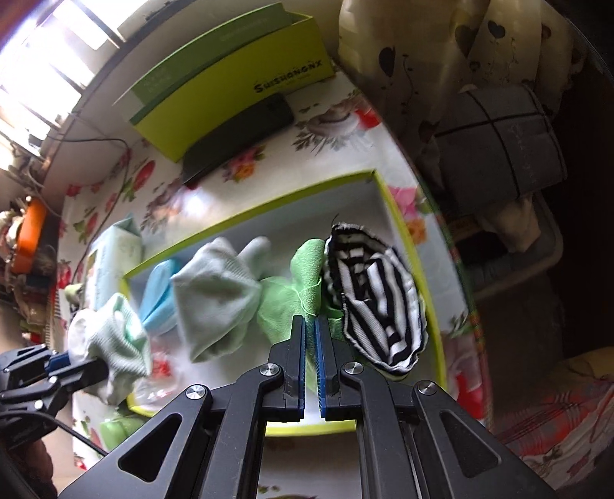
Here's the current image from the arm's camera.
Question: From where this photo was taken, how far away is the green cloth near <284, 303>, in cm? Answer in a sentence.
Answer: That's 14.1 centimetres.

Question: From where this photo was taken, how far away is the pale grey sock near <215, 295>, in cm? Answer in a sentence.
Answer: That's 14.4 centimetres.

Question: From where this photo was taken, how far away is the surface at <235, 435>, in cm? Answer in a sentence.
Answer: That's 4.8 centimetres.

Question: From where this photo was taken, how far away is the black-and-white striped sock near <379, 303>, in cm? Answer in a sentence.
Answer: That's 11.5 centimetres.

Question: From where this photo was taken, how far away is the surface at <319, 357>, in cm? Answer in a sentence.
Answer: That's 8.8 centimetres.

Question: From where this photo was taken, how far away is the surface at <408, 301>, in cm? Answer in a sentence.
Answer: That's 11.4 centimetres.

Question: Say how far the pale grey sock near <215, 295> is from the green cloth near <284, 303>. Measure in cm. Answer in a sentence.
Answer: My estimate is 4.6 centimetres.

